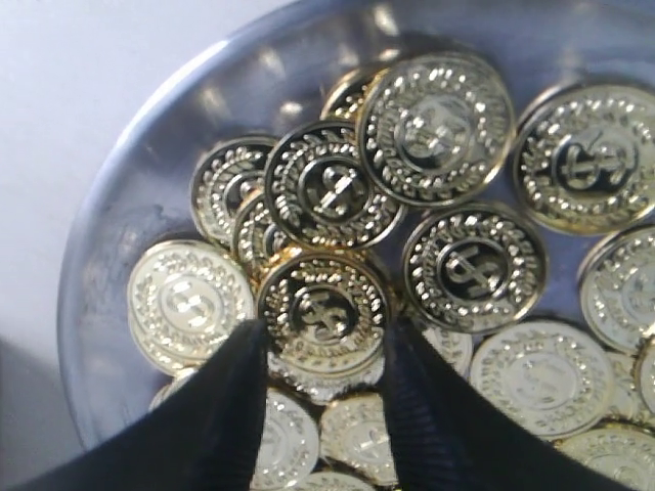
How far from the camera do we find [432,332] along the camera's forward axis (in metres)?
0.125

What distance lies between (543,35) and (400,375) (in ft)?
0.249

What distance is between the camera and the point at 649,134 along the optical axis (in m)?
0.102

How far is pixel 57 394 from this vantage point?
0.495 ft

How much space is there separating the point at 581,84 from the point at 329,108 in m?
0.052

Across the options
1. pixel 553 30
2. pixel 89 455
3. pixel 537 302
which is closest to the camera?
pixel 89 455

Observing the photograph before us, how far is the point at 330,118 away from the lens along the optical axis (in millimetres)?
112

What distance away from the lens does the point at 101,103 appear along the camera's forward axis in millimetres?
121

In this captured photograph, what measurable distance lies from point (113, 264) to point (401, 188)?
7.7cm

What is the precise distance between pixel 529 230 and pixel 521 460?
6.0cm

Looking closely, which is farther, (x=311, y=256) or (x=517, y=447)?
(x=311, y=256)

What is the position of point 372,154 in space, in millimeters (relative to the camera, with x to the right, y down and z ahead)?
(10, -15, 111)

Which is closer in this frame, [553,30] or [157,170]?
[553,30]

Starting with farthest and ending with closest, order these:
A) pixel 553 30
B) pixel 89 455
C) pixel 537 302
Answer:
pixel 537 302
pixel 553 30
pixel 89 455

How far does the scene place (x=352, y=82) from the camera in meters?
0.110

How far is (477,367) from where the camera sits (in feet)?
0.417

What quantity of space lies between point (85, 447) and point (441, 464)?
11.0 centimetres

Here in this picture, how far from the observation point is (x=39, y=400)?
0.500 ft

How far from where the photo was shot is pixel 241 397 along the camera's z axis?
0.097 m

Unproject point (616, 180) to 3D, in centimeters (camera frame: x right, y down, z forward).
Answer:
(6.1, -0.9, 10.6)

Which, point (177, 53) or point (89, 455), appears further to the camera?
point (177, 53)

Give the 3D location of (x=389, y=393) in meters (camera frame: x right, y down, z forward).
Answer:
(0.015, 0.041, 0.122)
